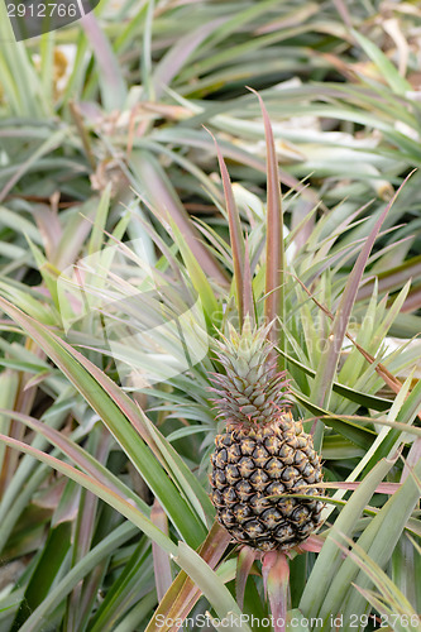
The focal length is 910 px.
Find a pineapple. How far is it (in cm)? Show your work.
Position in the image: (259, 450)
Edge pixels: (247, 319), (277, 549)
Size in the image = sqrt((277 - 247)^2 + (549 - 319)^2) = 232 px
Physical size ≈ 25.4 cm
Depth = focal length * physical size / size in the image = 910 * 25.4 / 232 = 99.6 cm
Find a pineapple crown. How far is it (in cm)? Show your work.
Position in the image: (248, 378)
Edge pixels: (244, 320), (253, 424)
Size in the image = sqrt((253 - 244)^2 + (424 - 320)^2) = 104 px
Physical size ≈ 11.2 cm
Depth = focal length * physical size / size in the image = 910 * 11.2 / 104 = 98.0 cm
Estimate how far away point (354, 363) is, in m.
1.226
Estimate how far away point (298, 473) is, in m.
1.008
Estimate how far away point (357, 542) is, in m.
1.005
